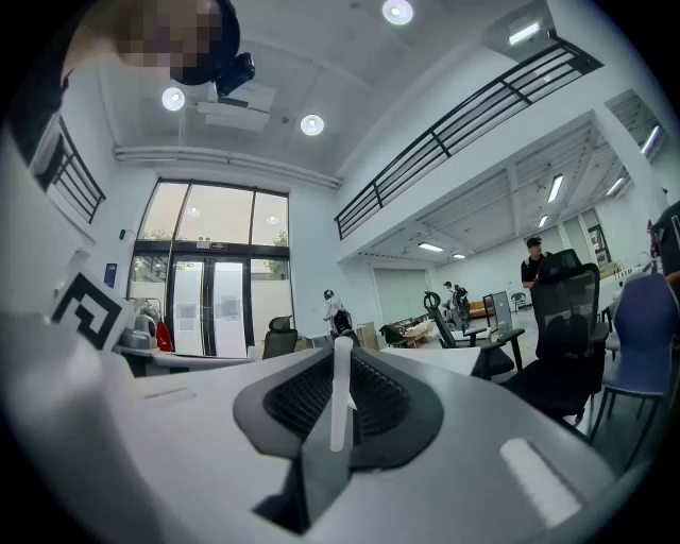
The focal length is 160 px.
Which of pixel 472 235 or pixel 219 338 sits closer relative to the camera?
pixel 219 338

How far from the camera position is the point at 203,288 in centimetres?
262.0

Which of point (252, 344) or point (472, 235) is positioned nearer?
point (252, 344)

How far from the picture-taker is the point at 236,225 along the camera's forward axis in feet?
10.800

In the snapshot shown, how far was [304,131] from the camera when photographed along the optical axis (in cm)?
282.3

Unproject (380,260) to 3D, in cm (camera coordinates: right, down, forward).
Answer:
(125.7, -30.3, 504.0)

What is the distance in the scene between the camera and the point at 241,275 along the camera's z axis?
312.4 cm

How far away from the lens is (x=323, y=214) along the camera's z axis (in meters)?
4.402

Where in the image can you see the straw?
(341, 392)

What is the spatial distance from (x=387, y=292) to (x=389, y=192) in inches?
116.32

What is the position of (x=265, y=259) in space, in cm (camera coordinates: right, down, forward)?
(-176.5, -24.2, 348.4)

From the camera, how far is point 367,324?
154.80 inches

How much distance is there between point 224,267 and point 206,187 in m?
2.245

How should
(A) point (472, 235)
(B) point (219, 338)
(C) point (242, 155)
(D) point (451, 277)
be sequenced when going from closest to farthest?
(B) point (219, 338) → (C) point (242, 155) → (A) point (472, 235) → (D) point (451, 277)

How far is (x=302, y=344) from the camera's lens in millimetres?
2704

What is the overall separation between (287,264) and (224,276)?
1432 millimetres

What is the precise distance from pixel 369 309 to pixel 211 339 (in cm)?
370.1

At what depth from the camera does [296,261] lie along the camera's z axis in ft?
11.883
